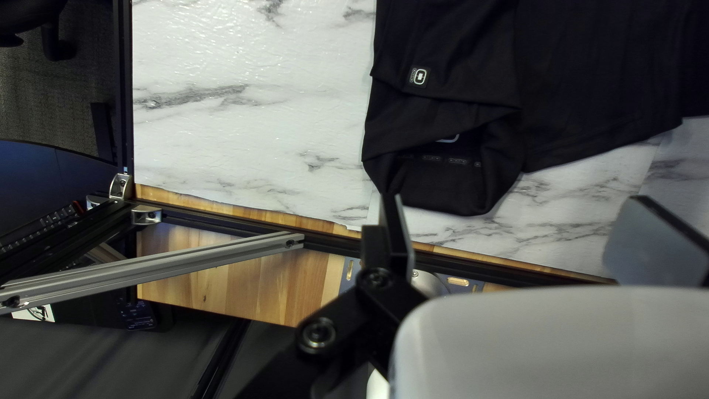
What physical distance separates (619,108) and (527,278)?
225 mm

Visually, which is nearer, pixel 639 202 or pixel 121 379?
pixel 639 202

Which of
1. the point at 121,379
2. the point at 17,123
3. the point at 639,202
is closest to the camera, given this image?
the point at 639,202

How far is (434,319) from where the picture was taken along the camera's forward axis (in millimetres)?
75

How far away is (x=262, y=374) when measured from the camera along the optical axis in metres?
0.088

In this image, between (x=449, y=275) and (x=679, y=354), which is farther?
(x=449, y=275)

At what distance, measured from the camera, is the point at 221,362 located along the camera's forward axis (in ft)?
2.962

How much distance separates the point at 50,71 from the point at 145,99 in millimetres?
1143

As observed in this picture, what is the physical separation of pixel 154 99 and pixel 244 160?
128mm

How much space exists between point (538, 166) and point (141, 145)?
0.485m

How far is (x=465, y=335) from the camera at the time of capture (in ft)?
0.233

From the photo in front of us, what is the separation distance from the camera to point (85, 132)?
1349 mm

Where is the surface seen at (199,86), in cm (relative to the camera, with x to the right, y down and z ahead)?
(-16.9, -13.7, 46.0)

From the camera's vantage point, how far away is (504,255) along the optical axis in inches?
19.59

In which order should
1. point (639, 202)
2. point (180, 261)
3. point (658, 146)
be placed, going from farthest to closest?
point (658, 146), point (180, 261), point (639, 202)

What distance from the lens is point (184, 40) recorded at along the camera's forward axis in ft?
1.458

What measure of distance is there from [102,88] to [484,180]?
132.7cm

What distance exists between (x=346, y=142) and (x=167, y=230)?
0.902ft

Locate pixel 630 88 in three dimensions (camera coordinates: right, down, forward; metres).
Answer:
(0.310, -0.123, 0.419)

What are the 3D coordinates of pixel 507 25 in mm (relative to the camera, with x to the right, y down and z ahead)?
(170, -182, 402)

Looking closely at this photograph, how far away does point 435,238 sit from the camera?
1.635 feet

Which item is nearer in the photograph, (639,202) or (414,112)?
(639,202)

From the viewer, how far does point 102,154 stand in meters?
1.334
